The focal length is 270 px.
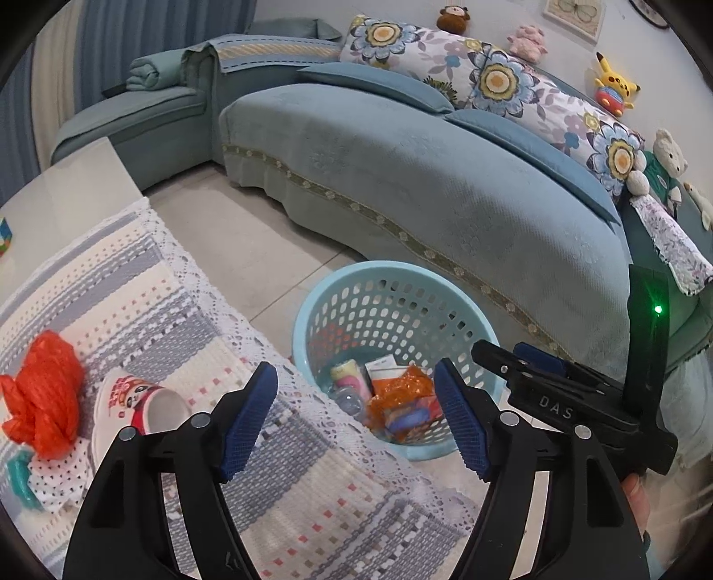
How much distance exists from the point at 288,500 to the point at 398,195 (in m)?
0.62

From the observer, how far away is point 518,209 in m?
0.48

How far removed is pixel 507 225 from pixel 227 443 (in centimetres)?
59.2

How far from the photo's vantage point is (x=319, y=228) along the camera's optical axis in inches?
33.11

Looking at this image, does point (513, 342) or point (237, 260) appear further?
point (237, 260)

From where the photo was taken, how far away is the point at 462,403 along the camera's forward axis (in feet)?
0.28

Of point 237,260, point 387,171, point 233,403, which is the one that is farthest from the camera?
point 237,260

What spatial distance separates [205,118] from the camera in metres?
0.88

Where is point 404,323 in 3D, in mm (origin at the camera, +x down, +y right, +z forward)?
(49, 82, 463)

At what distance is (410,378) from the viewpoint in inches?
16.08

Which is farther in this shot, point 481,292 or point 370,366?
point 481,292

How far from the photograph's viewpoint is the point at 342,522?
0.432 feet

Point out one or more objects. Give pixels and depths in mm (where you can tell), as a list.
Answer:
- tipped paper cup (143, 406): 110 mm
- red crumpled bag (42, 392)
- worktop cloth (133, 304): 197 mm

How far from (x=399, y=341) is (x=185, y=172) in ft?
4.20

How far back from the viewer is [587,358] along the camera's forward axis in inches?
20.01

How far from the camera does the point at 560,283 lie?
484 millimetres

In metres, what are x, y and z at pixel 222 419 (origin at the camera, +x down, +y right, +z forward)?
(0.039, -0.042, 0.073)

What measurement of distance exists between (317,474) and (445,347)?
326 millimetres
